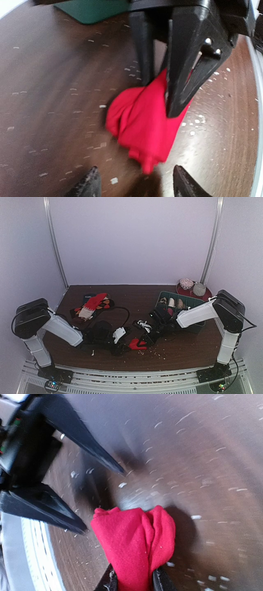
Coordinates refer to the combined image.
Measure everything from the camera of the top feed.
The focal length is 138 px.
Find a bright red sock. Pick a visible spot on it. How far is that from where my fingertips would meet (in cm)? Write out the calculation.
Where the fingertips would meet: pixel (136, 172), depth ≈ 9.3 cm
Bright red sock: pixel (142, 123), depth ≈ 9.6 cm
Forward = object depth - fingertip depth = 9.6 - 9.3 = 0.3 cm
Right of the fingertips ≈ 0.4 cm
Down from the fingertips ≈ -3.8 cm
Distance = √(forward² + right² + down²) = √(0.3² + 0.4² + (-3.8)²) = 3.8 cm
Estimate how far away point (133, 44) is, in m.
0.18
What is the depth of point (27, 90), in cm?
13.9
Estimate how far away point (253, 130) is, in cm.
13.7
